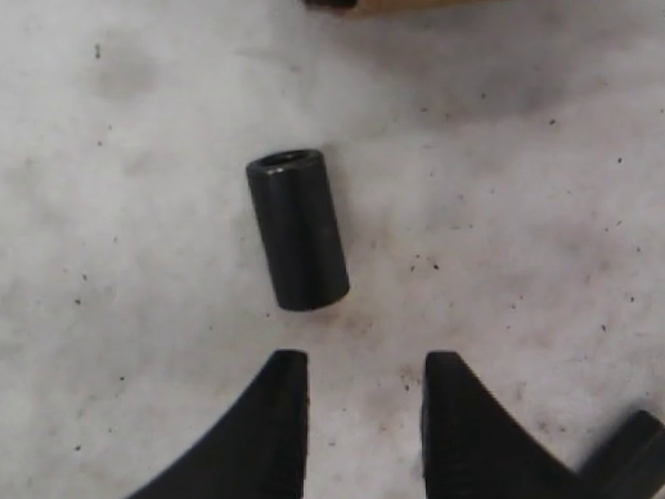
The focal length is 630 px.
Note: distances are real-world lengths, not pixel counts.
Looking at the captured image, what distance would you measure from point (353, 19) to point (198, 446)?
0.337 ft

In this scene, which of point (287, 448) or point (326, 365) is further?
point (326, 365)

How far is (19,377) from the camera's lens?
5.95 inches

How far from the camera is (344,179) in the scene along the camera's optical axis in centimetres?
15.6

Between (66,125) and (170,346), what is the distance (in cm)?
5.7

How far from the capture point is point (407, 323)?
17.1 cm

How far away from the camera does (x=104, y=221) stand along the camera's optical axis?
146 millimetres

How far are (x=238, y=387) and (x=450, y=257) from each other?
0.064 metres

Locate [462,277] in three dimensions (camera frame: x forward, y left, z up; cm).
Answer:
(17.1, -3.5, -0.7)

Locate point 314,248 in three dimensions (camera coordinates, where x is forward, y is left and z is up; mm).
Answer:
(144, 4, 0)

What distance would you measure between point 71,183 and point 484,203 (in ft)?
0.330

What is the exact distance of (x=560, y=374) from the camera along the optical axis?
18.8 cm

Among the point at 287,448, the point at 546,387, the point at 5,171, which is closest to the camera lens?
the point at 287,448

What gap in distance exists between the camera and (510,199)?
0.168 metres

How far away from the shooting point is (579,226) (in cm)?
17.5

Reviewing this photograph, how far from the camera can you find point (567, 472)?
0.079 meters

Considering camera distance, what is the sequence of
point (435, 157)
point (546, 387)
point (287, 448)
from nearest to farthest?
1. point (287, 448)
2. point (435, 157)
3. point (546, 387)

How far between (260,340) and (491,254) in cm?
6.6

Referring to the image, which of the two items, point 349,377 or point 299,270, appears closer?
point 299,270

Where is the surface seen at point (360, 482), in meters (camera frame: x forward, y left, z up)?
(0.181, -0.008, -0.065)

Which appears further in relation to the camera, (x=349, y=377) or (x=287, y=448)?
(x=349, y=377)

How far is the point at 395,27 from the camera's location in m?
0.148

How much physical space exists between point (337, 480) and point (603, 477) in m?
0.079
